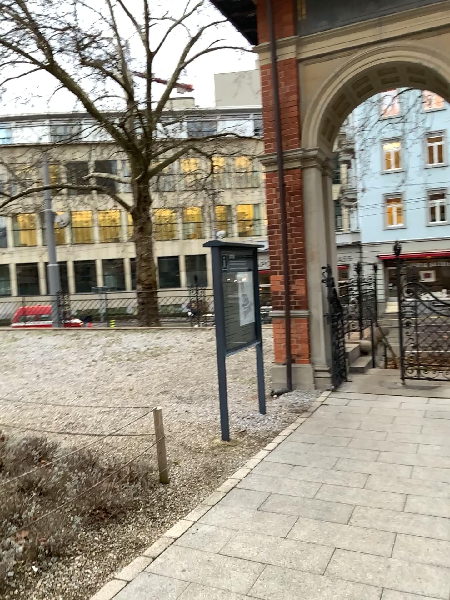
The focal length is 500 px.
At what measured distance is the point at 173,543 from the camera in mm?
2900

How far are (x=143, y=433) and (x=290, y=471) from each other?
5.02 feet

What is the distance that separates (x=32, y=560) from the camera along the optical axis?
109 inches

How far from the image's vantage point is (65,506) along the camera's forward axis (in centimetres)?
309

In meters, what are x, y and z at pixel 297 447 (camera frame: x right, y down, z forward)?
(0.67, 1.41, 4.55)

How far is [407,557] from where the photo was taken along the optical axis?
267cm

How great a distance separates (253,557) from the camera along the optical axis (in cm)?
271

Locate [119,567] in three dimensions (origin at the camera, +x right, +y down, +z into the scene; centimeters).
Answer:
(-56, 147, 269)

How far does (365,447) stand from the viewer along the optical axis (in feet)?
14.6

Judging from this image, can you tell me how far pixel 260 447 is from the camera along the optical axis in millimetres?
4617

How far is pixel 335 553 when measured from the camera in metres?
2.73

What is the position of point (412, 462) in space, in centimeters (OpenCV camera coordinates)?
(154, 137, 407)

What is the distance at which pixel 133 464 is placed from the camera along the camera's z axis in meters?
3.55

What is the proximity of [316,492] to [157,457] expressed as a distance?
1.20m
